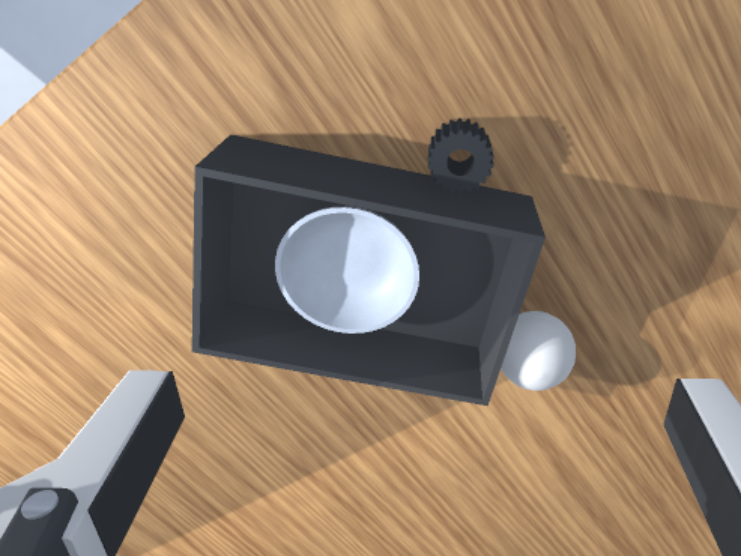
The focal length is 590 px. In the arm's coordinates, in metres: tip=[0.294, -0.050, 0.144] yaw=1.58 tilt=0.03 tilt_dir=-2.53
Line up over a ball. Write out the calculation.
Ball: pixel (538, 352)
Where the gripper would land: (438, 104)
Offset right in the picture: about 0.061 m
Offset up in the picture: about -0.133 m
Picture right, in the arm's axes = (cos(yaw), sin(yaw)) = (cos(1.58), sin(1.58)) = (-0.009, 1.000)
Picture up, in the arm's axes = (-sin(yaw), cos(yaw)) = (-1.000, -0.009)
Move = offset right * picture right + offset up * picture up = 0.061 * (-0.009, 1.000) + (-0.133) * (-1.000, -0.009) = (0.132, 0.062) m
Goal = tip + move = (0.294, -0.050) + (0.132, 0.062) = (0.426, 0.012) m
Length of the move = sqrt(0.132^2 + 0.062^2) = 0.146 m
Lined up to begin with (within 0.02 m)? 0.146 >= 0.02, so no
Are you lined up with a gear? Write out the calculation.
Gear: pixel (466, 169)
Where the gripper would land: (438, 104)
Offset right in the picture: about 0.016 m
Offset up in the picture: about -0.031 m
Picture right, in the arm's axes = (cos(yaw), sin(yaw)) = (cos(1.58), sin(1.58)) = (-0.009, 1.000)
Picture up, in the arm's axes = (-sin(yaw), cos(yaw)) = (-1.000, -0.009)
Move = offset right * picture right + offset up * picture up = 0.016 * (-0.009, 1.000) + (-0.031) * (-1.000, -0.009) = (0.031, 0.016) m
Goal = tip + move = (0.294, -0.050) + (0.031, 0.016) = (0.325, -0.034) m
Length of the move = sqrt(0.031^2 + 0.016^2) = 0.035 m
Lined up (within 0.02 m)? 0.035 >= 0.02, so no
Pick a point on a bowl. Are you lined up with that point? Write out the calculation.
Bowl: pixel (347, 269)
Where the gripper would land: (438, 104)
Offset right in the picture: about -0.055 m
Offset up in the picture: about -0.100 m
Picture right, in the arm's axes = (cos(yaw), sin(yaw)) = (cos(1.58), sin(1.58)) = (-0.009, 1.000)
Picture up, in the arm's axes = (-sin(yaw), cos(yaw)) = (-1.000, -0.009)
Move = offset right * picture right + offset up * picture up = -0.055 * (-0.009, 1.000) + (-0.100) * (-1.000, -0.009) = (0.100, -0.054) m
Goal = tip + move = (0.294, -0.050) + (0.100, -0.054) = (0.394, -0.104) m
Length of the move = sqrt(0.100^2 + (-0.054)^2) = 0.114 m
Lined up (within 0.02 m)? 0.114 >= 0.02, so no
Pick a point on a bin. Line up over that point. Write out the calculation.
Bin: pixel (453, 263)
Where the gripper would land: (438, 104)
Offset right in the picture: about 0.010 m
Offset up in the picture: about -0.097 m
Picture right, in the arm's axes = (cos(yaw), sin(yaw)) = (cos(1.58), sin(1.58)) = (-0.009, 1.000)
Picture up, in the arm's axes = (-sin(yaw), cos(yaw)) = (-1.000, -0.009)
Move = offset right * picture right + offset up * picture up = 0.010 * (-0.009, 1.000) + (-0.097) * (-1.000, -0.009) = (0.097, 0.011) m
Goal = tip + move = (0.294, -0.050) + (0.097, 0.011) = (0.391, -0.039) m
Length of the move = sqrt(0.097^2 + 0.011^2) = 0.098 m
Lined up to begin with (within 0.02 m)? 0.098 >= 0.02, so no
